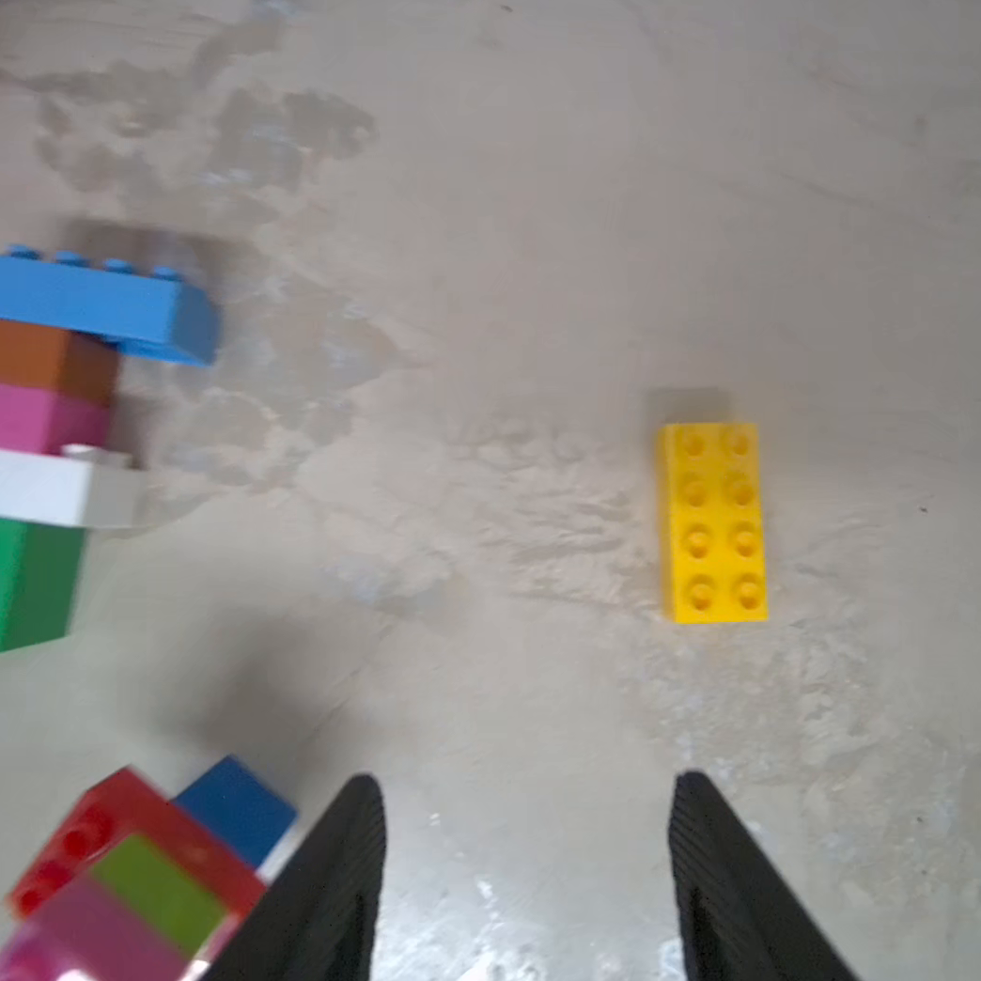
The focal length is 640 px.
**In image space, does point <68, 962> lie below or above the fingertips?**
below

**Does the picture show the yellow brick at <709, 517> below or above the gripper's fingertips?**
above

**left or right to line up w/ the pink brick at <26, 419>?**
left

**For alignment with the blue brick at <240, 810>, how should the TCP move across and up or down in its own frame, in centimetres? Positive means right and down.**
-9.5, 10.1

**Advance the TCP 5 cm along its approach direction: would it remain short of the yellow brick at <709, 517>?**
yes

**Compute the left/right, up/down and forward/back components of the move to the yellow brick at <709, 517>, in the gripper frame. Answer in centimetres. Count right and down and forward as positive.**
6.2, 2.8, 12.8

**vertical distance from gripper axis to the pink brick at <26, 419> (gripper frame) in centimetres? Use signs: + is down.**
-0.8

